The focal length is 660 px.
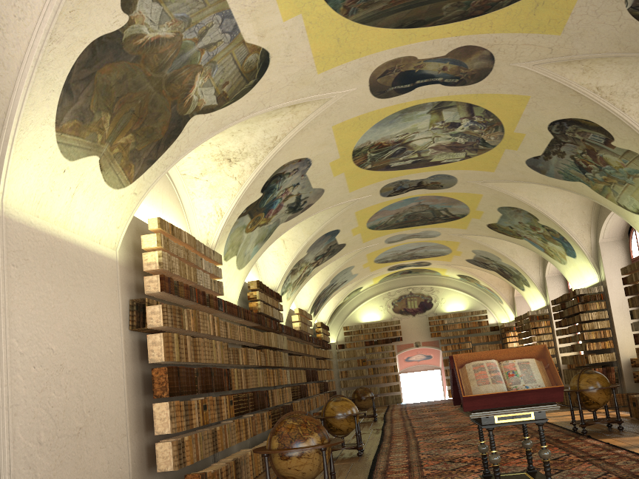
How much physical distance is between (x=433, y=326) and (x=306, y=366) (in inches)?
586

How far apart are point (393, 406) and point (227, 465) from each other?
25.2 metres

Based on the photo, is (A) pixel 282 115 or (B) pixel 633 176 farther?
(B) pixel 633 176

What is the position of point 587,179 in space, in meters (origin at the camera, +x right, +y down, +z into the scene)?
(6.96, -1.56, 17.14)

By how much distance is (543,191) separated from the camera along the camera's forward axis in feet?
67.2

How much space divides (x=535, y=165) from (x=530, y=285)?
1357cm

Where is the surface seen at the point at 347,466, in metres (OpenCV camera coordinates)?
(0.59, 4.78, 13.62)

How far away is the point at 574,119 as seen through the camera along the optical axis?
14.5m

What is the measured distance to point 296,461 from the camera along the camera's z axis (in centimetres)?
859

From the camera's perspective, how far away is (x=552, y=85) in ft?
43.6

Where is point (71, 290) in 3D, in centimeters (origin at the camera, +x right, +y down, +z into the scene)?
(-329, 67, 866)

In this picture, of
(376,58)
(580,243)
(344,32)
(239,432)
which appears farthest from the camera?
(580,243)

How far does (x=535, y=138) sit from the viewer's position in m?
16.1

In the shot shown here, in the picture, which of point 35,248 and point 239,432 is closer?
point 35,248

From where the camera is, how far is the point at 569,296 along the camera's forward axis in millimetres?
22409

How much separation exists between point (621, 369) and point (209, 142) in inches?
597

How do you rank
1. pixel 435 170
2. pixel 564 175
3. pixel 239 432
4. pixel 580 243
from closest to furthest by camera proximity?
pixel 239 432, pixel 564 175, pixel 435 170, pixel 580 243

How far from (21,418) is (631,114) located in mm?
12379

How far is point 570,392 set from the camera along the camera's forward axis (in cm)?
1505

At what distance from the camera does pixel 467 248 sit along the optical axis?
30365 millimetres

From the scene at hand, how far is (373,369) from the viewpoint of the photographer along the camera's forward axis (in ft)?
125

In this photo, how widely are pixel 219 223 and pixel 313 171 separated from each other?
2973 millimetres
